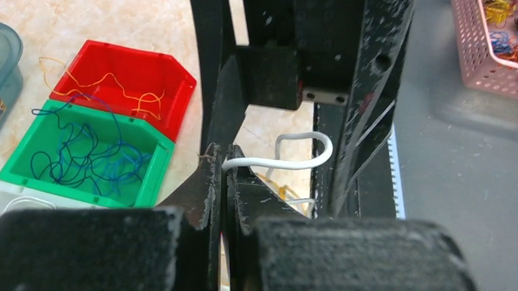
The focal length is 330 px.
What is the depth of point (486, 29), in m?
0.555
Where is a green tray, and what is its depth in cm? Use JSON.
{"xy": [159, 144], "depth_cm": 45.0}
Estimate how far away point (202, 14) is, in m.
0.190
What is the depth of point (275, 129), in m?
0.528
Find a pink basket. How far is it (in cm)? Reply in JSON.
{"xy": [499, 76], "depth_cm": 54.4}
